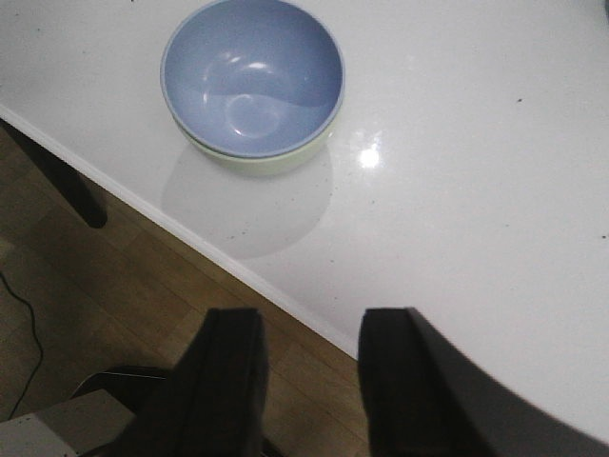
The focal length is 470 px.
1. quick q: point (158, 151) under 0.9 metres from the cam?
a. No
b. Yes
b
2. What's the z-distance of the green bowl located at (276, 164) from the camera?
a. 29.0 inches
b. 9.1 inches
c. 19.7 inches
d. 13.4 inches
d
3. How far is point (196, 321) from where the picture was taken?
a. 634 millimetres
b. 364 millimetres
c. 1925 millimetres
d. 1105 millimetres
d
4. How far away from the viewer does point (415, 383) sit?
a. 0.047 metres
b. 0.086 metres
b
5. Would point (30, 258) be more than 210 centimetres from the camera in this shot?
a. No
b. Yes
a
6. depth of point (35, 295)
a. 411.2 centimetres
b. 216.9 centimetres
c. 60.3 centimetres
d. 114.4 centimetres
d
